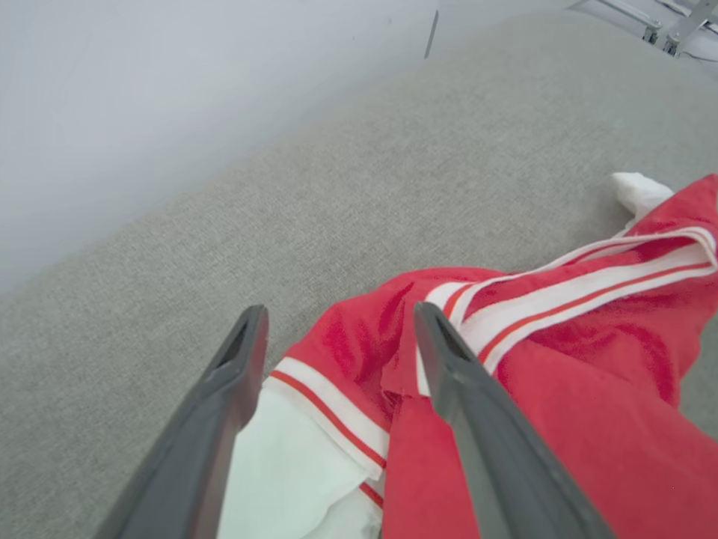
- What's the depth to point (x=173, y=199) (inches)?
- Approximately 10.2 inches
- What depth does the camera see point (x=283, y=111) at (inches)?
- Approximately 17.6 inches
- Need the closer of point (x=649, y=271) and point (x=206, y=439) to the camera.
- Point (x=206, y=439)
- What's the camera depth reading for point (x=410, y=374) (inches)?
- Approximately 6.1 inches
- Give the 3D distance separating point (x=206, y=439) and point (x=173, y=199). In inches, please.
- Approximately 9.2 inches
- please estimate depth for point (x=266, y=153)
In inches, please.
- Approximately 11.3 inches
